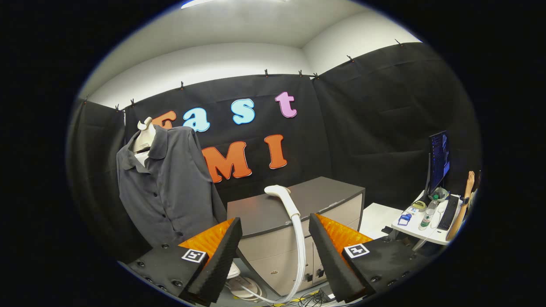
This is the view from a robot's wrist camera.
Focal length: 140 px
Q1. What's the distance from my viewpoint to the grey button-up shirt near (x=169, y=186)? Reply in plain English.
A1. The camera is 42.0 centimeters from the grey button-up shirt near (x=169, y=186).

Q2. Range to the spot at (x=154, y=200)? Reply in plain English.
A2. That's 38.5 centimeters.

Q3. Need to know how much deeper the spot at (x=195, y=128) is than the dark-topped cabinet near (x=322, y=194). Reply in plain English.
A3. 53.6 centimeters farther.

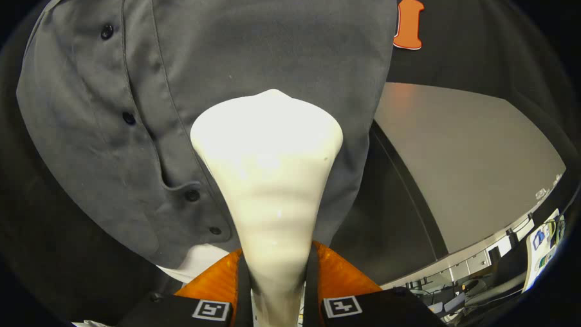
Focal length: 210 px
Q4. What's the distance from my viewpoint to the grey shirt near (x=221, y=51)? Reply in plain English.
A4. The camera is 12.5 centimeters from the grey shirt near (x=221, y=51).

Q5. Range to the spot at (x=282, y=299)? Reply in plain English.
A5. That's 10.3 centimeters.

